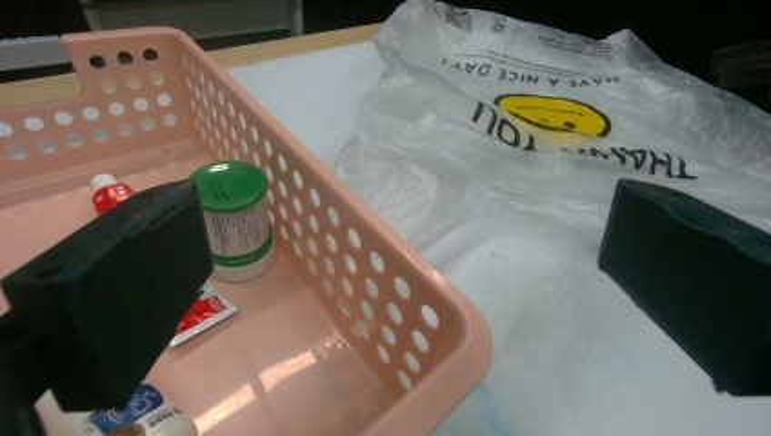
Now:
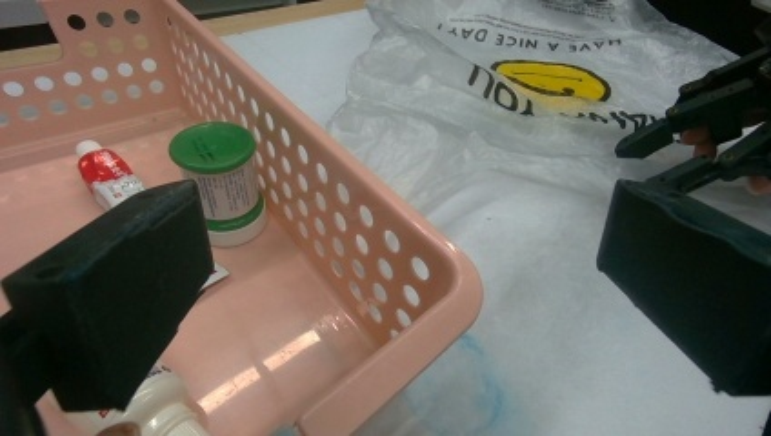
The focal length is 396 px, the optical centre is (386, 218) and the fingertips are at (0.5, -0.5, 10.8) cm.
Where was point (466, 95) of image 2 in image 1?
[470, 132]
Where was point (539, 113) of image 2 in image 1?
[541, 149]
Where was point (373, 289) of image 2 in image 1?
[381, 329]
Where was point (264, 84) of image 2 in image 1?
[276, 125]
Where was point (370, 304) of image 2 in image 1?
[377, 344]
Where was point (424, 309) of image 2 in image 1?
[435, 360]
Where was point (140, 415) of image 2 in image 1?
out of view
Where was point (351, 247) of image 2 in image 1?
[361, 289]
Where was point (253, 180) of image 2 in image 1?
[264, 218]
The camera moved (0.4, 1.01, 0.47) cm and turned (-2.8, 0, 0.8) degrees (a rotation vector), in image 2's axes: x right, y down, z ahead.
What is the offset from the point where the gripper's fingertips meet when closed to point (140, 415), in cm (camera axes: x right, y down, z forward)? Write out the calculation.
In image 1: out of view, so can't triangulate
Estimated depth ≈ 13.1 cm
Right of the camera = (x − centre x) × depth ÷ focal length = (140 − 386) × 13.1 ÷ 396 = -8.1 cm
Down from the camera = (y − centre y) × depth ÷ focal length = (415 − 218) × 13.1 ÷ 396 = 6.5 cm
From the fingertips = (right, down, depth) − fingertips = (-8.1, 6.5, 13.1) − (0.5, -0.5, 10.8) = (-8.6, 7.0, 2.3) cm
Would the fingertips close on that exact spot? no
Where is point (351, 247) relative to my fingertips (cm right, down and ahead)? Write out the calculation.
In image 1: (361, 289)
Lens distortion: small
With the camera's turn undone = (361, 289) rotated by (2.8, 0, -0.8) degrees = (362, 270)
Shift in y = 270 − 247 = 23 px
Pixels from centre = 270 − 218 = 52 px
Depth = (focal length × move down − pixels from centre × move ahead) ÷ shift = (396 × 1.01 − 52 × 0.47) ÷ 23 = (399.96 − 24.44) ÷ 23 = 375.52 ÷ 23 = 16.3 cm
Right of the camera = (x − centre x) × depth ÷ focal length = (351 − 386) × 16.3 ÷ 396 = -1.4 cm
Down from the camera = (y − centre y) × depth ÷ focal length = (247 − 218) × 16.3 ÷ 396 = 1.2 cm
From the fingertips = (right, down, depth) − fingertips = (-1.4, 1.2, 16.3) − (0.5, -0.5, 10.8) = (-1.9, 1.7, 5.5) cm
Would the fingertips close on that exact spot? no
